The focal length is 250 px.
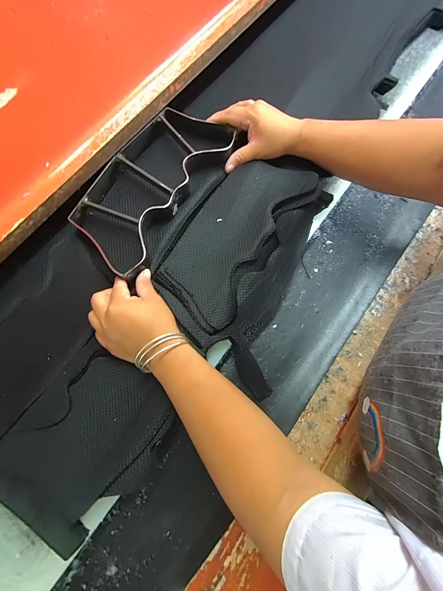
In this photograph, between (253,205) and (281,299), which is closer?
(253,205)

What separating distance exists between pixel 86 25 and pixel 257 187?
261 millimetres

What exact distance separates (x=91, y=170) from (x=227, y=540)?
523 mm

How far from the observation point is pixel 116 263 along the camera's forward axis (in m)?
0.353

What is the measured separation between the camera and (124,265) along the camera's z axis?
0.352m

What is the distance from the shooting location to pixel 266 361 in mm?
386

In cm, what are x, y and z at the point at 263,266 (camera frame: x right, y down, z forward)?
(6.1, -4.2, 35.8)

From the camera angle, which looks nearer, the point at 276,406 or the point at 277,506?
the point at 277,506

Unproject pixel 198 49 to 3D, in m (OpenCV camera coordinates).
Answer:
(-0.036, -0.381, 0.381)

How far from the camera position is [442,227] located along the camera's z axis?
43.3cm

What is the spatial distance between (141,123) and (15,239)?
239 millimetres

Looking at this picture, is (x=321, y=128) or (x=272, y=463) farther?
(x=321, y=128)

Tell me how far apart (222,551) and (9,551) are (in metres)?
0.250

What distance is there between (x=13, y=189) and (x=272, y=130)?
34.5 centimetres

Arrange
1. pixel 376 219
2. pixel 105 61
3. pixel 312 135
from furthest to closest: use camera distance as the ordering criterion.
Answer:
pixel 376 219, pixel 312 135, pixel 105 61

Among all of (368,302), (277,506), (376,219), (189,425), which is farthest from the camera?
(376,219)

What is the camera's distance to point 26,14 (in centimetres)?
22.2

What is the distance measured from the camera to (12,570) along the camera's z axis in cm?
28.1

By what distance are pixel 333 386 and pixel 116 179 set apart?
1.495ft

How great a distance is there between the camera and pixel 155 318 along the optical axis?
0.293m

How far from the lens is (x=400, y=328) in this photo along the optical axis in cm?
24.6

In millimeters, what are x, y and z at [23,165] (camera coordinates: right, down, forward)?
(-231, -152, 287)

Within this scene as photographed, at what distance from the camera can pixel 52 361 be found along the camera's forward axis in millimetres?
323
